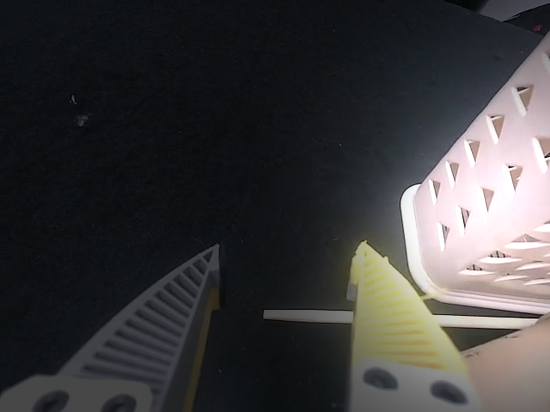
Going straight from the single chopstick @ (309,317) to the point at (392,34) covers 255 mm.
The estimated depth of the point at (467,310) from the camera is 203 mm.
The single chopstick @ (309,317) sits 188 mm from the camera.
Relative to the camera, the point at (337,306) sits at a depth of 194 mm.
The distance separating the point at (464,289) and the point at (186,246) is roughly 141 mm.
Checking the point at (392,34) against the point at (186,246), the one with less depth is the point at (186,246).
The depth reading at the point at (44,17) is 273 mm.
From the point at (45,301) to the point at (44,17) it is 206 mm.
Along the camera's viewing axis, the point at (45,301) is 175 mm out.
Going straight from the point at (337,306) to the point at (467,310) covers 70 mm.
